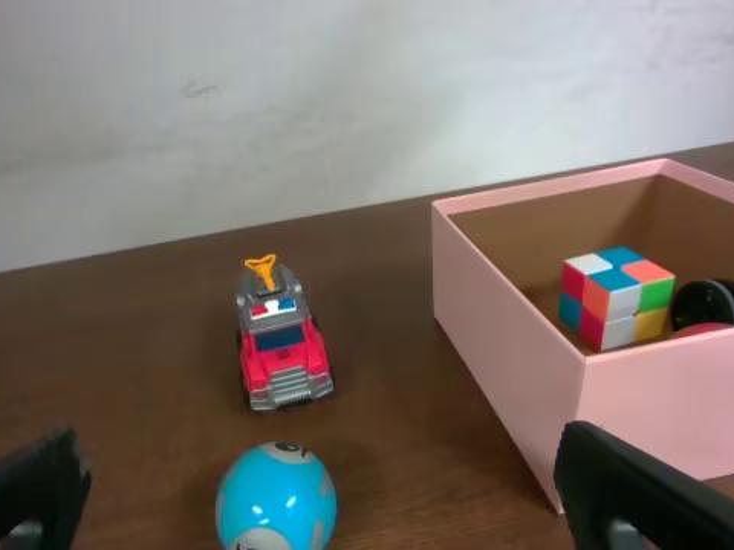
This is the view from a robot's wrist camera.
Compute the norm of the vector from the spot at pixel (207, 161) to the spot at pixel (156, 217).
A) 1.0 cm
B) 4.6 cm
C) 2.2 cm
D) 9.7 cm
D
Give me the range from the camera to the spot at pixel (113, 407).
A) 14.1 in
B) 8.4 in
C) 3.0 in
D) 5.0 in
A
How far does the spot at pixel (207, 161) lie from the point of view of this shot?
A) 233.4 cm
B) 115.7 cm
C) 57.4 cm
C
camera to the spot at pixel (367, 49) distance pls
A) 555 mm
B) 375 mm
A
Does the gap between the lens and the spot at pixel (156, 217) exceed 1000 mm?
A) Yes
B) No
B
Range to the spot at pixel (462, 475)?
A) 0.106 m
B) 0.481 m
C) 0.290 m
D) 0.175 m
C
